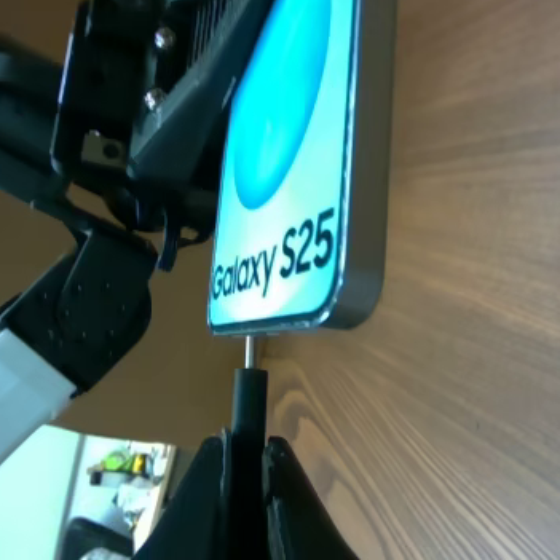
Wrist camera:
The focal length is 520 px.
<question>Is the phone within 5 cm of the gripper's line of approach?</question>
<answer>yes</answer>
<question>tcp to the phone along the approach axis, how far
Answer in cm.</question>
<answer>~0.5 cm</answer>
